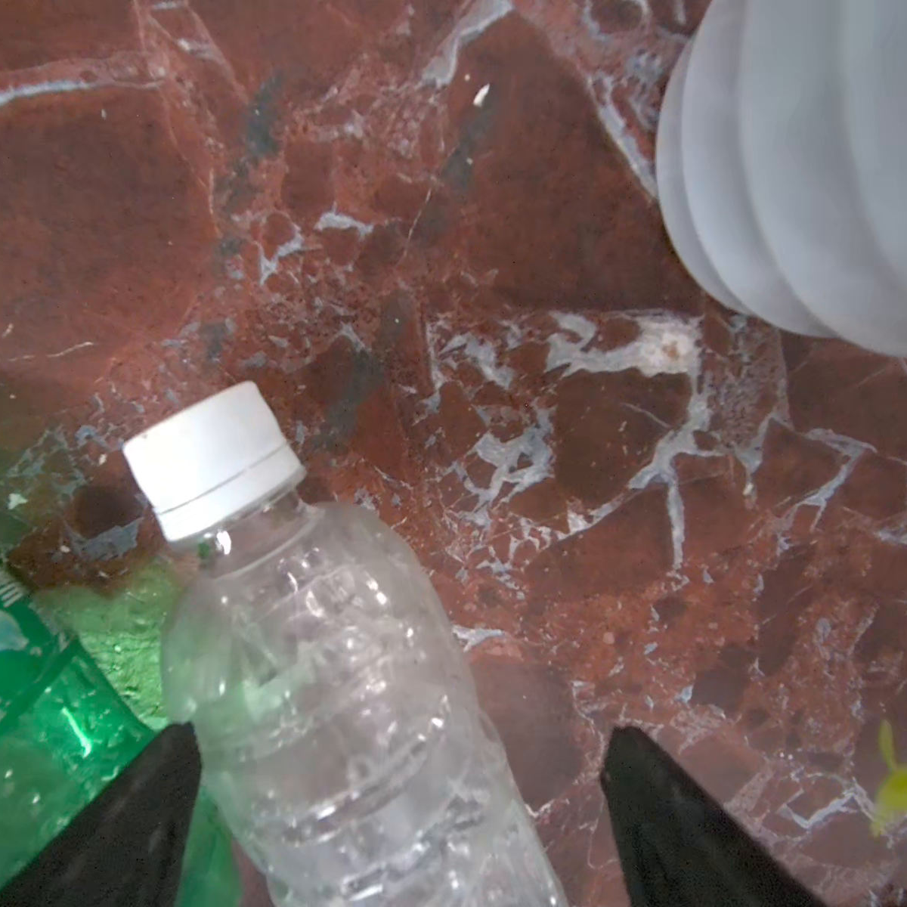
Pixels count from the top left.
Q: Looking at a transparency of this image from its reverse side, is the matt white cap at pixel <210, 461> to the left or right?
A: right
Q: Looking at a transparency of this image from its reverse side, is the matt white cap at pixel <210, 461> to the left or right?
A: right
